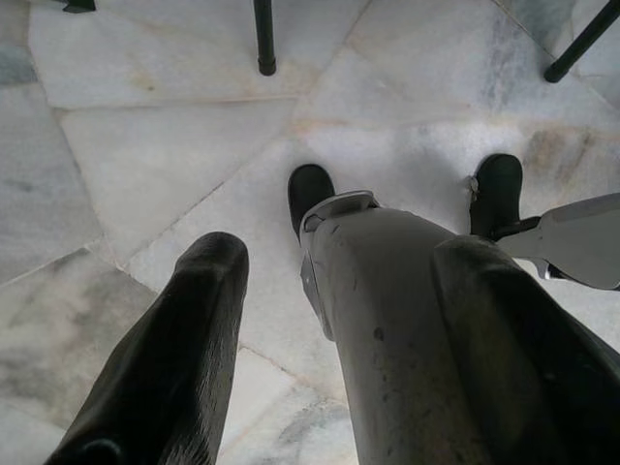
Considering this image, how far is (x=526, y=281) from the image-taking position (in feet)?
0.247

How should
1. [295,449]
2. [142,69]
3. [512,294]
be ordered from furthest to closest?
[295,449] → [142,69] → [512,294]

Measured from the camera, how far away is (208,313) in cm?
6.7

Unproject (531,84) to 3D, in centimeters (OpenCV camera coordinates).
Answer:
(32.0, -21.5, 58.0)

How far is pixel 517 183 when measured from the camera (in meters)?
0.578

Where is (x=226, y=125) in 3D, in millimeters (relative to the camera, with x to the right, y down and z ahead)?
(-126, -150, 562)

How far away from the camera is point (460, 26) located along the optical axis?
21.94 inches

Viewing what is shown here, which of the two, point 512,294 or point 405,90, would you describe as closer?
point 512,294

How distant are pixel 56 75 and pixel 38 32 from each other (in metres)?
0.054

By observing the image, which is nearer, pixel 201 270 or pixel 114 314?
pixel 201 270

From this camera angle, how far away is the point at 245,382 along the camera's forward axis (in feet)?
2.064

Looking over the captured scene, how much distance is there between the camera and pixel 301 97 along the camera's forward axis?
1.843 ft

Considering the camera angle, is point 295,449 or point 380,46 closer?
point 380,46

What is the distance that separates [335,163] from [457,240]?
49.5cm

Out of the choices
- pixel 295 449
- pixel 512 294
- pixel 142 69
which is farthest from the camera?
pixel 295 449

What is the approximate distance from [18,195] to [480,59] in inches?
27.17

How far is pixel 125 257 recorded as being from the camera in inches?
23.07

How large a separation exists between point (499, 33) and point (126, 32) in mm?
519

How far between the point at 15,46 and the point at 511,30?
2.229 ft

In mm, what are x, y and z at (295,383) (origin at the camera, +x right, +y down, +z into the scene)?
(-30, 246, 634)

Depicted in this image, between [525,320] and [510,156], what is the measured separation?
23.31 inches

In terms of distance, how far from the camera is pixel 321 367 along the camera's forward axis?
0.631 meters

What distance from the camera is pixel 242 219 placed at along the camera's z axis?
23.12 inches
